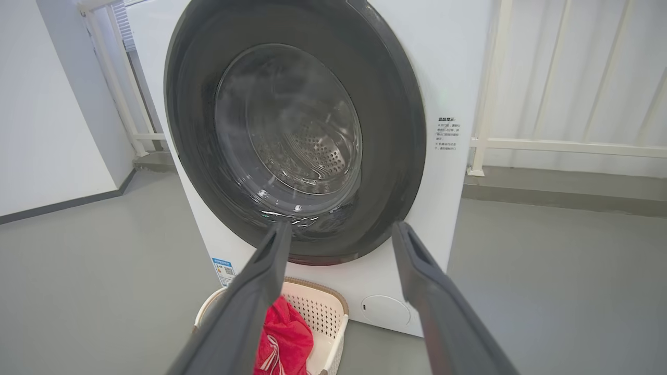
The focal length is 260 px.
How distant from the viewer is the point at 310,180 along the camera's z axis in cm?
49.9

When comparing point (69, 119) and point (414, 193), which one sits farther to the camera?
point (69, 119)

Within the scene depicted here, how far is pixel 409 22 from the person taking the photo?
1.017 feet

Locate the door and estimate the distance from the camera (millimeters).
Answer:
[396,157], 342 millimeters

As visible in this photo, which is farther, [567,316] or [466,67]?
[567,316]

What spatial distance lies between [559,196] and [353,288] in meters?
0.98

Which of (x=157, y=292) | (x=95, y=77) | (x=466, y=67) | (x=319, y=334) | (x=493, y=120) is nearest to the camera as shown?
(x=466, y=67)

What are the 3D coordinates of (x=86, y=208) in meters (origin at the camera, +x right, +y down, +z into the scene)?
(-1.304, 0.124, 1.294)

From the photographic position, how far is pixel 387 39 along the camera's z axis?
28.3 cm

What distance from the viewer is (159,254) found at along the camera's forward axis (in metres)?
0.89

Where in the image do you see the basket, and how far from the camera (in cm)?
(333, 313), 53.5 cm

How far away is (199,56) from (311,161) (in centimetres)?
24.9

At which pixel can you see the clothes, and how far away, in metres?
(284,333), 0.498 metres

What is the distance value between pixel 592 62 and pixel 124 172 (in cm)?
227.1

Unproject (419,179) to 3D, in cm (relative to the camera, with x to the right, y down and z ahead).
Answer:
(11.5, -0.7, 33.9)

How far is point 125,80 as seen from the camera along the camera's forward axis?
4.839 feet

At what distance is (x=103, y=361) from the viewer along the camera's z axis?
0.55 metres

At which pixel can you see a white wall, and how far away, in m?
(51, 129), 1.134 m

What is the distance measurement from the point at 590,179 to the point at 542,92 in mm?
435

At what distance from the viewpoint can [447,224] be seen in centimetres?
40.1

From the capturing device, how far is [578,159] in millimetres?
1071
